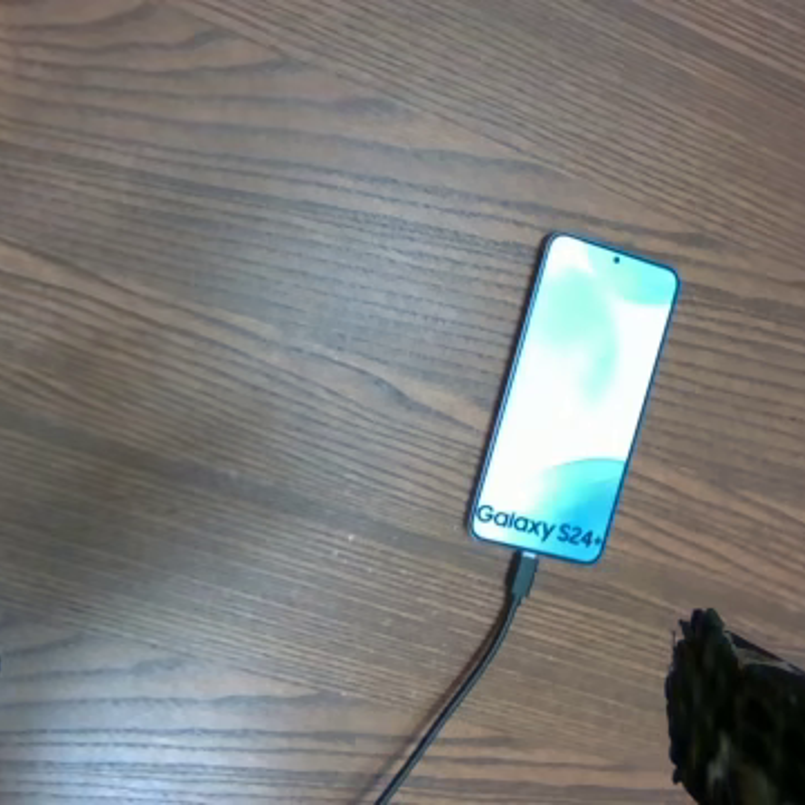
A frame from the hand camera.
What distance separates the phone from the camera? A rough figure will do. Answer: Around 0.36 meters.
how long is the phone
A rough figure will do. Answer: Around 0.16 meters.
